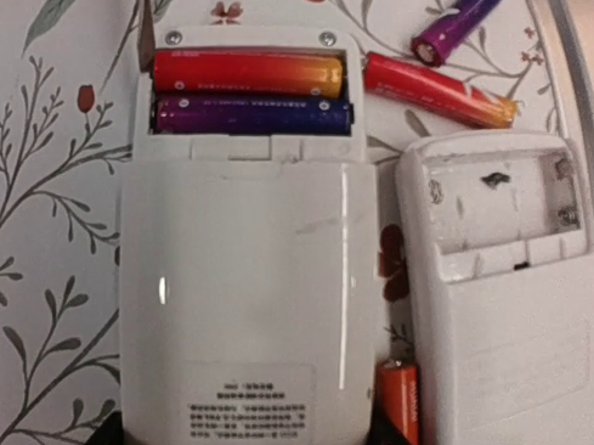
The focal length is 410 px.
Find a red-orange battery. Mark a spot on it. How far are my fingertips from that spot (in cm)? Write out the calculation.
Where the fingertips would meet: at (243, 430), depth ~ 9.4 cm
Red-orange battery: at (187, 71), depth ~ 8.7 cm
Forward = object depth - fingertip depth = 8.7 - 9.4 = -0.7 cm
Right of the fingertips ~ -1.2 cm
Down from the fingertips ~ -8.5 cm
Total distance = sqrt(forward**2 + right**2 + down**2) = sqrt((-0.7)**2 + (-1.2)**2 + (-8.5)**2) = 8.6 cm
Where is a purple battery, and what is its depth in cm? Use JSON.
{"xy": [443, 37], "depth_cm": 9.5}
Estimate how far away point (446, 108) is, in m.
0.10
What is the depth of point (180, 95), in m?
0.09
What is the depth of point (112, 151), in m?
0.10
